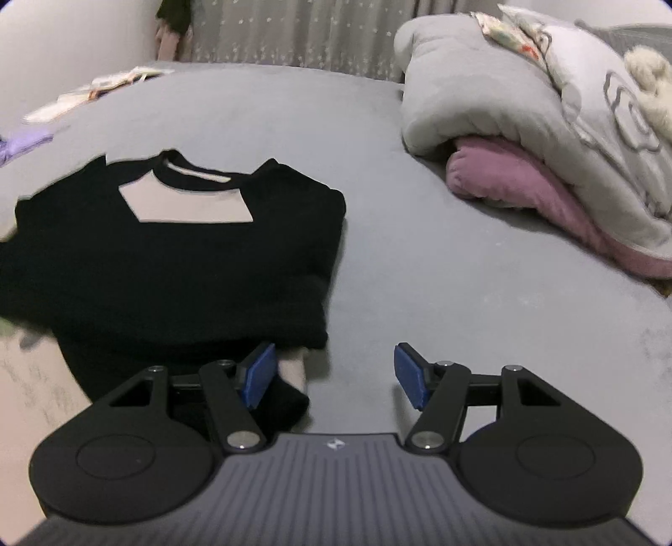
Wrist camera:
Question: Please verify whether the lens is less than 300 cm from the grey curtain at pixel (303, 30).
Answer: yes

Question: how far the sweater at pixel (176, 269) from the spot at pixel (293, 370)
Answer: roughly 11.1 cm

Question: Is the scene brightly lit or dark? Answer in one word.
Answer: Bright

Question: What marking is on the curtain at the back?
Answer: small light spots

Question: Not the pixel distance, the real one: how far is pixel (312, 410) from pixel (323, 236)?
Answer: roughly 12.7 cm

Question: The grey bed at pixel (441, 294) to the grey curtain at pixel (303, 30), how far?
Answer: roughly 228.6 cm

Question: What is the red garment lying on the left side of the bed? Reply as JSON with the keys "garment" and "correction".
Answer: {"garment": "a folded long-sleeved top or sweater", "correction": "it is black, not red"}

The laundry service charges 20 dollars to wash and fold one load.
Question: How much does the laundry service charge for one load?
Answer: It charges 20 dollars for one load.

